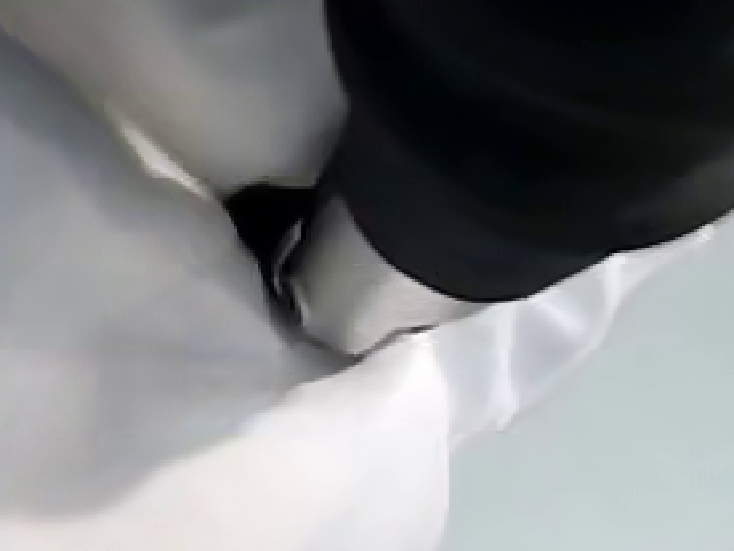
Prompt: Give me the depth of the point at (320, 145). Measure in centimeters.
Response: 9.2 cm.

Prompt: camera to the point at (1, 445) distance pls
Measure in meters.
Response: 0.095 m.

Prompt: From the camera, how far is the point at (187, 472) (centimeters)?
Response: 11.2 cm.

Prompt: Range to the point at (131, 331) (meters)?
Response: 0.102 m.

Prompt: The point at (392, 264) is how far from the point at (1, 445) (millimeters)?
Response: 52 mm.

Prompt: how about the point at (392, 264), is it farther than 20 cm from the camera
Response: No.

